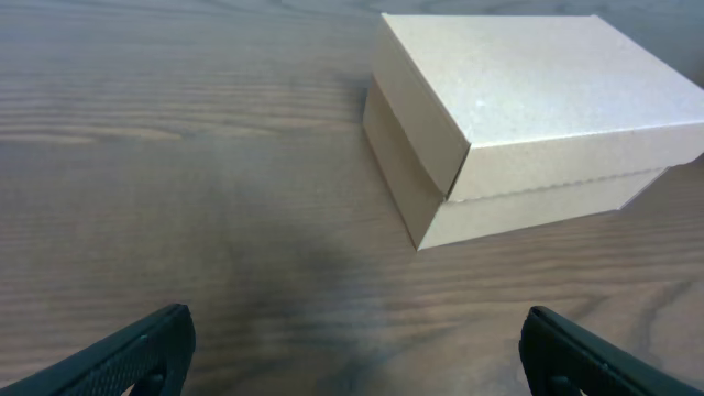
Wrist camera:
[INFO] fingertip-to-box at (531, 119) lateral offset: Right 9cm
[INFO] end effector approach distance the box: 11cm
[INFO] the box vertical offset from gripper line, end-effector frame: Up 3cm
